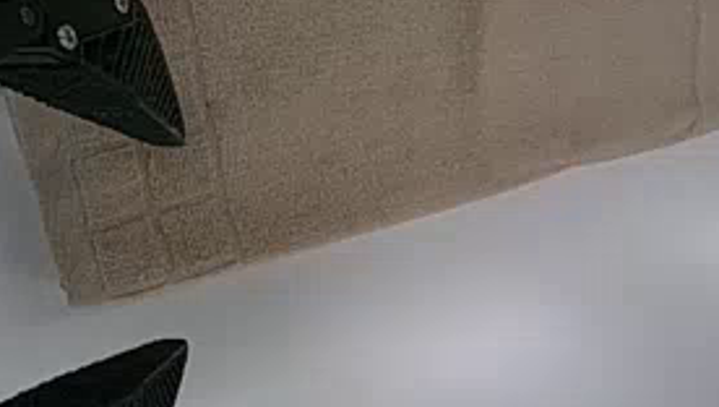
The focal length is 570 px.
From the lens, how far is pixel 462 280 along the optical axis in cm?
34.2

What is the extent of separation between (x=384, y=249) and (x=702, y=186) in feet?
0.969

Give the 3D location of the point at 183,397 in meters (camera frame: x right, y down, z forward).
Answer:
(-0.085, 0.095, 0.274)

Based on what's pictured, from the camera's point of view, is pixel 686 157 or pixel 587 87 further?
pixel 686 157

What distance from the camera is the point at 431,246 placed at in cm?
32.5

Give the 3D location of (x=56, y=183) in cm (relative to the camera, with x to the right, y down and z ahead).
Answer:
(-11.2, -0.7, 21.5)

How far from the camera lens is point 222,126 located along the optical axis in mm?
241

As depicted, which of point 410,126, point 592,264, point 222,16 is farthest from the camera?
point 592,264

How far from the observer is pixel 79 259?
0.223 m

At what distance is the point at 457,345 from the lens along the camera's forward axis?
0.352 m

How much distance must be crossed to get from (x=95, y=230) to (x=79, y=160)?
0.027 metres

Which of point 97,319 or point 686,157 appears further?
point 686,157

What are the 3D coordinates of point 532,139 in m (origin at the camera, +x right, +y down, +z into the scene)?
(0.101, -0.037, 0.326)

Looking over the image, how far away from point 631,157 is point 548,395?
184 millimetres

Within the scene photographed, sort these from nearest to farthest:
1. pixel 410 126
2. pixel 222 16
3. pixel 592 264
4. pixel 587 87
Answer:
1. pixel 222 16
2. pixel 410 126
3. pixel 587 87
4. pixel 592 264

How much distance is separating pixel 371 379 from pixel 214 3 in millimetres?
214

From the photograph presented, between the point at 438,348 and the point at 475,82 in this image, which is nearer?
the point at 475,82

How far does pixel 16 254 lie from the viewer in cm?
23.0

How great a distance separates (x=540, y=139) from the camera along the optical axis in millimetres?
329

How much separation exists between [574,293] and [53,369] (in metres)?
0.323

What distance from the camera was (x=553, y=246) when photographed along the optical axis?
37.4cm

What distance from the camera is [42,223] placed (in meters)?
0.232

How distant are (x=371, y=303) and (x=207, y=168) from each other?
123 millimetres
